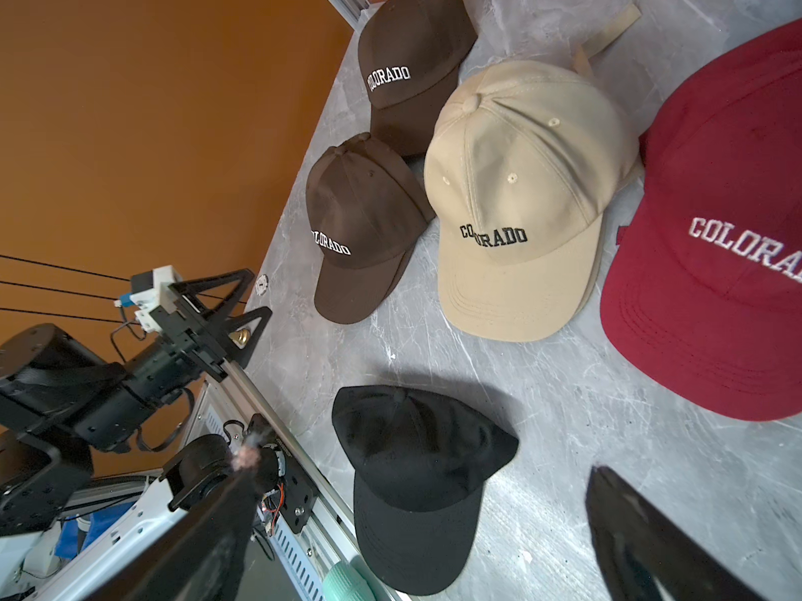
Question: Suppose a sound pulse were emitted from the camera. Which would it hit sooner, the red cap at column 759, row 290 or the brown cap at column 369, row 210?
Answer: The red cap

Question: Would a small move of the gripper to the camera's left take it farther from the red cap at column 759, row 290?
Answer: Yes

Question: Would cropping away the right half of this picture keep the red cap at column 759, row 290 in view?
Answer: No

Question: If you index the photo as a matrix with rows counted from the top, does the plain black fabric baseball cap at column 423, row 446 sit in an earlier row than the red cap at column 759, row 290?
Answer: No

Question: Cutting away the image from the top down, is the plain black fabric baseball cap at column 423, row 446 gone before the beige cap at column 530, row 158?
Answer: No

